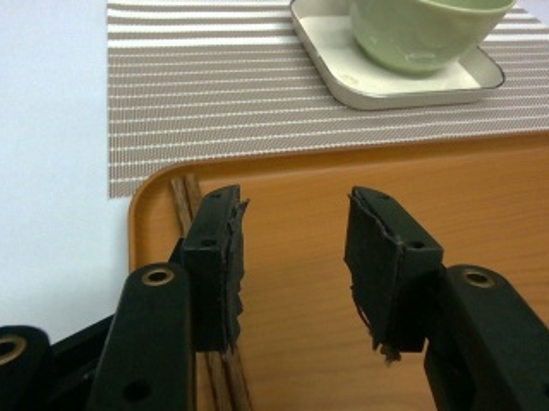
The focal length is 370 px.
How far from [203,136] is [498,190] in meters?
0.191

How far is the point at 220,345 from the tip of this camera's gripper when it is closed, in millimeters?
45

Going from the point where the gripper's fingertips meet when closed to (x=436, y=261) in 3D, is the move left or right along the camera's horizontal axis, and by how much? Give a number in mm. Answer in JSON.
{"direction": "right", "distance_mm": 27}

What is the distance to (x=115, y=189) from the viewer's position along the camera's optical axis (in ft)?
0.664

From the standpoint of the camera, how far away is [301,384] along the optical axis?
15.3 centimetres

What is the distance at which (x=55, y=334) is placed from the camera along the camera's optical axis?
15.3cm

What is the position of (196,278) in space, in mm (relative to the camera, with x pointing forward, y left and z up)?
(76, 16, -15)

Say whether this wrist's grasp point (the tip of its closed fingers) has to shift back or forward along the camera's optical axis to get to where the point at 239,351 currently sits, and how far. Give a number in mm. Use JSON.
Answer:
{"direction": "forward", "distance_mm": 43}

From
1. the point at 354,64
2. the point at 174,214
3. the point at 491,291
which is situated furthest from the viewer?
the point at 354,64

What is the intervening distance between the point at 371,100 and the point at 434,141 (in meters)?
0.053

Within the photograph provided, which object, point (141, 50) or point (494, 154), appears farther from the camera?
point (141, 50)

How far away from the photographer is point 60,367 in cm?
6.2

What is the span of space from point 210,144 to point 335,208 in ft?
0.287

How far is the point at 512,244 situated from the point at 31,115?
0.298m

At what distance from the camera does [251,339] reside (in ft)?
0.528

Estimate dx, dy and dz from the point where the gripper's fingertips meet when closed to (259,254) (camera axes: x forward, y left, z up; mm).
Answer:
(73, 13, -17)

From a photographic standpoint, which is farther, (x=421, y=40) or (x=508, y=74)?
(x=508, y=74)

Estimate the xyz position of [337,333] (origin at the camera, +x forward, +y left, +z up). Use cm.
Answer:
(16.8, -2.8, -5.8)

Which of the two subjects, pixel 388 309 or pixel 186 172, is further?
pixel 186 172

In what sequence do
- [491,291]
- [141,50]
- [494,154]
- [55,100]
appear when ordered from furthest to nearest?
[141,50]
[494,154]
[55,100]
[491,291]

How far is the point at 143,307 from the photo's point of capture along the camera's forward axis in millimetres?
63

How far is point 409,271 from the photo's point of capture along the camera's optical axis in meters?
0.076

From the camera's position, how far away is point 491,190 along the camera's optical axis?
0.239 m

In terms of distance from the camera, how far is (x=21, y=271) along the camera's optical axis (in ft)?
0.549

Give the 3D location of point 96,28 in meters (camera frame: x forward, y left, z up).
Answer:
(0.297, 0.145, 0.145)

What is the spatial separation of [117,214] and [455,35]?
25.1 cm

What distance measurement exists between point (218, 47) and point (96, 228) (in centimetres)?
18.9
